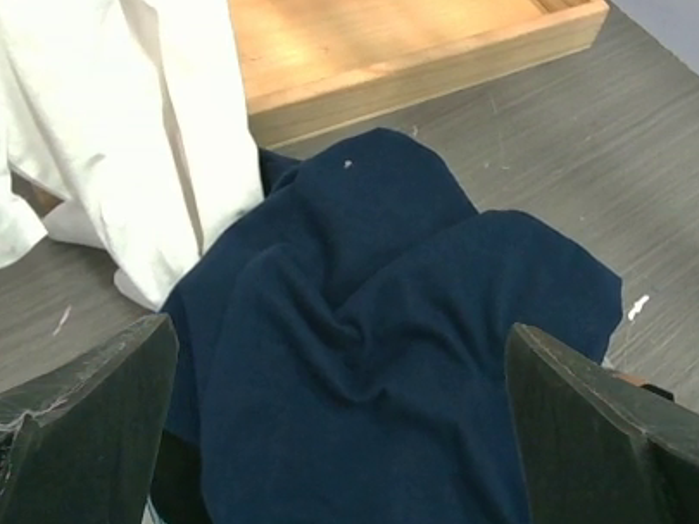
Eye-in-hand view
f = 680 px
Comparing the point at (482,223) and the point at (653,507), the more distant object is the point at (482,223).
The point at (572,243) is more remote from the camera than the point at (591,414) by 257 millimeters.
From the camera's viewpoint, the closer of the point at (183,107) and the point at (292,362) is the point at (292,362).
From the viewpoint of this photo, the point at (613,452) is 91 millimeters away.
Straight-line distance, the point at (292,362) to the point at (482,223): 120 millimeters.
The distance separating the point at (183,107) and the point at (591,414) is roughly 360 millimeters.
